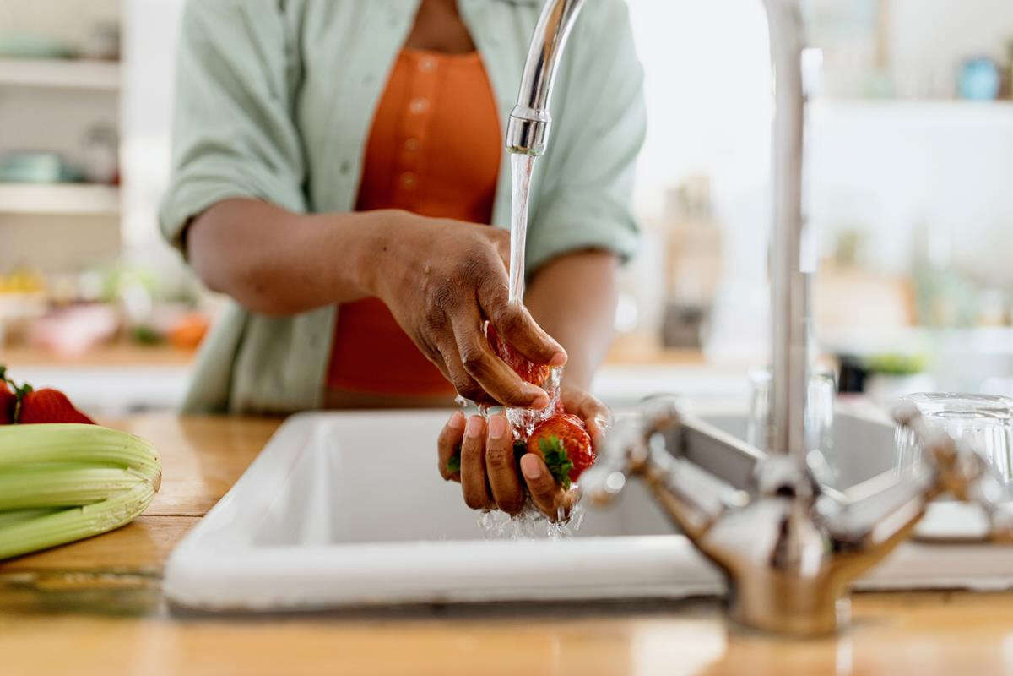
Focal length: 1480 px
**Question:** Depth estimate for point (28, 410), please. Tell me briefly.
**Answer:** Approximately 888 millimeters.

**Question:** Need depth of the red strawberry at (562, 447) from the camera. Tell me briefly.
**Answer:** 887 millimeters or so.

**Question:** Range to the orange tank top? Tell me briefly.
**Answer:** I'd say 1262 millimeters.

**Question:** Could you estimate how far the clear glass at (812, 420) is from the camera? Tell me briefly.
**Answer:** The depth is 1015 millimeters.

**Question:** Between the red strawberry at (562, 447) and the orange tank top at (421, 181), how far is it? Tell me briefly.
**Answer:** Approximately 438 millimeters.

